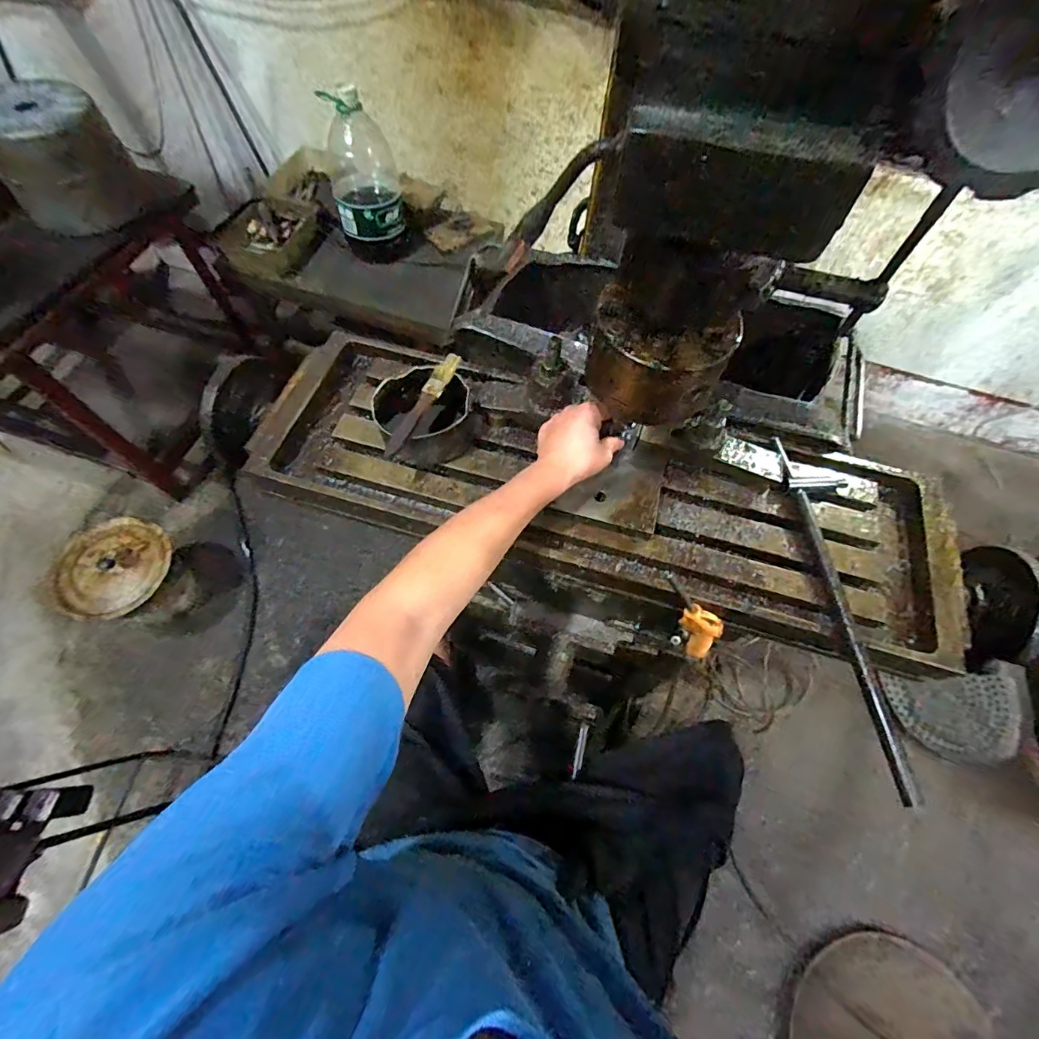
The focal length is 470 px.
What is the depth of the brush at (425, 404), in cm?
53.1
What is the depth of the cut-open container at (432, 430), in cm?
55.5
